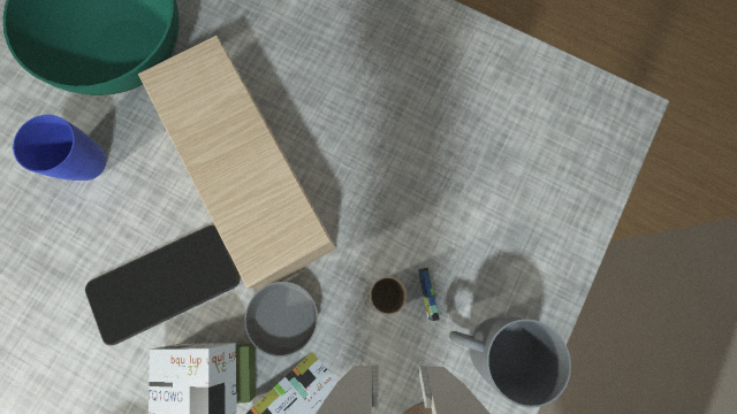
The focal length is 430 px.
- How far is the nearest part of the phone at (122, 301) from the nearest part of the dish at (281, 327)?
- 1.2 inches
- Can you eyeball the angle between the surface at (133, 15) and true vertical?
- 75°
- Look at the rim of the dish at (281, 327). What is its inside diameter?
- 2.9 inches
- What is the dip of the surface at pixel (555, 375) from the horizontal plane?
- 89°
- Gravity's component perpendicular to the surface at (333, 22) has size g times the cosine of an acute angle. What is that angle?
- 0°
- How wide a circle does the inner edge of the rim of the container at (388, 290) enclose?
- 1.3 inches
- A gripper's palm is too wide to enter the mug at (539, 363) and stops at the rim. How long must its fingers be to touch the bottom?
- 3.0 inches
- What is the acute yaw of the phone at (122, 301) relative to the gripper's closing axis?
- 27°
